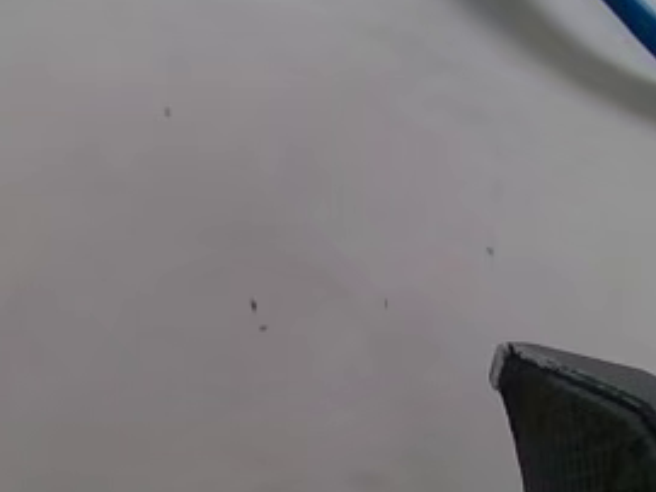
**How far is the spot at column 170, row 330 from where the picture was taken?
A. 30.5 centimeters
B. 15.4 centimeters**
B.

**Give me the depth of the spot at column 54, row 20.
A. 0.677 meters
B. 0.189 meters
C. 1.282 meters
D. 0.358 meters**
B.

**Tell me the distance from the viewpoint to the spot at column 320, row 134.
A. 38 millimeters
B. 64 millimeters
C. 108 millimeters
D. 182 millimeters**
D.

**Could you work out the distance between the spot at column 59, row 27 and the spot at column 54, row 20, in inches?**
0.1 inches.

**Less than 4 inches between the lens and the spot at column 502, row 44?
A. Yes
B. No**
B.

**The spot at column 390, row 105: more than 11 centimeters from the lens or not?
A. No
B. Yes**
B.

